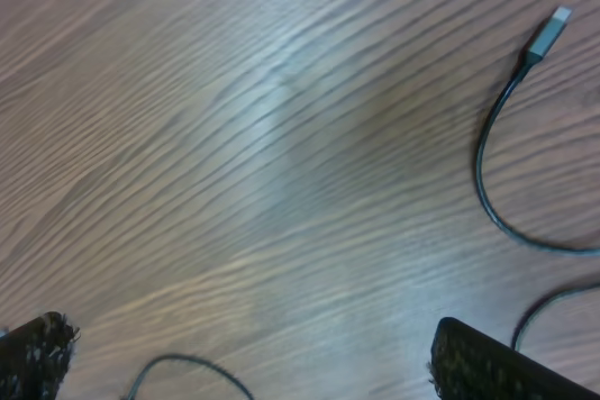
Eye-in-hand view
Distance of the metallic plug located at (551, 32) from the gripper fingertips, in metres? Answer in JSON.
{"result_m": 0.24}
